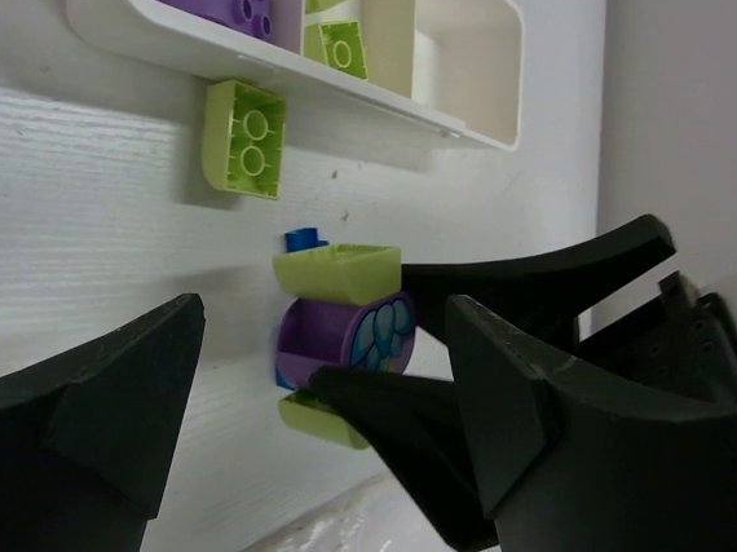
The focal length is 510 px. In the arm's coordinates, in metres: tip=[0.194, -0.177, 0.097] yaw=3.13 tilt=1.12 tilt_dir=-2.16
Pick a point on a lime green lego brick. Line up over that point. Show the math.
Lime green lego brick: at (340, 273)
Going straight down, the gripper lands at: (161, 282)
Error right in the picture: about 0.025 m
Error up in the picture: about 0.006 m
Picture right, in the arm's axes = (cos(yaw), sin(yaw)) = (cos(3.13), sin(3.13)) = (-1.000, 0.012)
Picture up, in the arm's axes = (-sin(yaw), cos(yaw)) = (-0.012, -1.000)
Move = error right * picture right + error up * picture up = 0.025 * (-1.000, 0.012) + 0.006 * (-0.012, -1.000) = (-0.025, -0.006) m
Goal = tip + move = (0.194, -0.177) + (-0.025, -0.006) = (0.169, -0.183) m
Length of the move = sqrt((-0.025)^2 + (-0.006)^2) = 0.026 m
Lined up before the move (within 0.02 m)? 0.026 >= 0.02, so no
